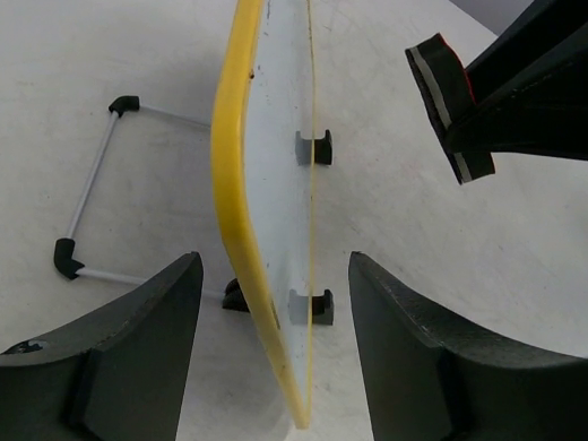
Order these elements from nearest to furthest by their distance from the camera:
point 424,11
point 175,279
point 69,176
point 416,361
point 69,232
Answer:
point 416,361 < point 175,279 < point 69,232 < point 69,176 < point 424,11

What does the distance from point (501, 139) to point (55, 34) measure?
13.85 inches

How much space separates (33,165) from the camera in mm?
286

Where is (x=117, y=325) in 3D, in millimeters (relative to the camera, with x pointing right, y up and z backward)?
(-35, -20, -85)

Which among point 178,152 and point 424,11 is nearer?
point 178,152

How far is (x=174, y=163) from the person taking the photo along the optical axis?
0.329 meters

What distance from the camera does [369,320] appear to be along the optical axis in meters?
0.119

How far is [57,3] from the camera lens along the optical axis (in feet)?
1.242

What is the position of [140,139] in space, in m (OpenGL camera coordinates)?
(-0.116, 0.061, -0.330)

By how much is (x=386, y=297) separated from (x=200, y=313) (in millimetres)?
190

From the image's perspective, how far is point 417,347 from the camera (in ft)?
0.255

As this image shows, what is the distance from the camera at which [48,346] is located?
2.85 inches

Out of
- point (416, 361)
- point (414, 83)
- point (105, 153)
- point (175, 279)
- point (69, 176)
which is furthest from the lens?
point (414, 83)

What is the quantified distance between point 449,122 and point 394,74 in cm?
33.4

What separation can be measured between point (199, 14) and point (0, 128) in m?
0.237

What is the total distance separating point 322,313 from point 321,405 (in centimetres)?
5.4

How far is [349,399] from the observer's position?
27.6 centimetres

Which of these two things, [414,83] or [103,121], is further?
[414,83]

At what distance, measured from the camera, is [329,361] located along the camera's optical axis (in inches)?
11.26

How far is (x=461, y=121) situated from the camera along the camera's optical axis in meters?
0.203

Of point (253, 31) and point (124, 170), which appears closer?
point (253, 31)

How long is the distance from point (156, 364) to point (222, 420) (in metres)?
0.166

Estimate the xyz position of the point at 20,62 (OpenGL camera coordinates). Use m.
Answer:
(-0.210, 0.121, -0.329)
